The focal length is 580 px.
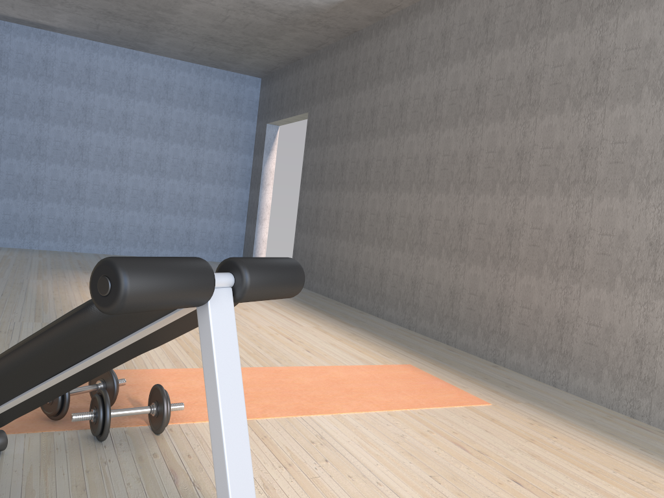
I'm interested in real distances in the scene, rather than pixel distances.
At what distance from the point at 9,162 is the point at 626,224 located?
276 inches

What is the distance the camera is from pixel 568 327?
3.31 metres

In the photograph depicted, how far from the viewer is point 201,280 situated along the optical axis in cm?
90

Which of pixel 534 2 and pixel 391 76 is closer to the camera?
pixel 534 2

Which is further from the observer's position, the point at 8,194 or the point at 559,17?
the point at 8,194

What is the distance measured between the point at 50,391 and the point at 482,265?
10.3ft

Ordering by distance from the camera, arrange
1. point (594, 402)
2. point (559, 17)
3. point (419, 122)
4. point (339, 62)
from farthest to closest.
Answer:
point (339, 62), point (419, 122), point (559, 17), point (594, 402)

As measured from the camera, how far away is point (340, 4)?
5224 mm

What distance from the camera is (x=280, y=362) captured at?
10.6 ft

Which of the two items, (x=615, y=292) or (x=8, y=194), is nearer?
(x=615, y=292)

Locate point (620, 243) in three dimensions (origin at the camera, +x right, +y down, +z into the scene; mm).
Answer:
(1531, -29, 3054)

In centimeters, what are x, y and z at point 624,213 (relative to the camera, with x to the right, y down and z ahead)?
(155, -19, 305)

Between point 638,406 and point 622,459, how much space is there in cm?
68

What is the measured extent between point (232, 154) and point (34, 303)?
476 centimetres

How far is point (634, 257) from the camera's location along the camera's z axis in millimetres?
2974

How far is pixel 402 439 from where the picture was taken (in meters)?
2.26

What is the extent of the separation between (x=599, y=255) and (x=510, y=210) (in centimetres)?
75

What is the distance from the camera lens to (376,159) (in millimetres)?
5373

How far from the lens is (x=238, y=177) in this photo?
8.50 m

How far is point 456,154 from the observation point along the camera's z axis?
433cm

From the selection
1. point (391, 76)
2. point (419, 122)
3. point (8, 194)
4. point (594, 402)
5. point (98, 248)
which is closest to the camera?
point (594, 402)

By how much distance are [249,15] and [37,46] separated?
10.5 feet

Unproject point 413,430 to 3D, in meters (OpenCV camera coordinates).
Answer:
(0.34, 0.75, 2.39)
